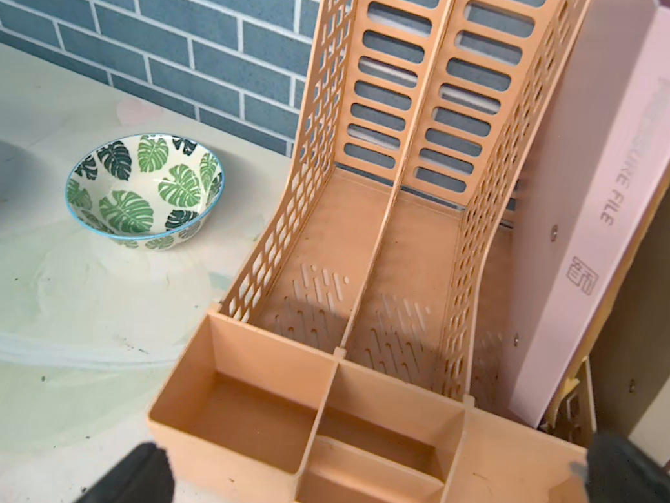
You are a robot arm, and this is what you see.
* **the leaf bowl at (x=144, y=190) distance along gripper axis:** 0.33m
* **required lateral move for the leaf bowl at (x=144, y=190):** left
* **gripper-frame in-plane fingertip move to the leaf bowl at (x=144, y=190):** left 0.22m and down 0.09m
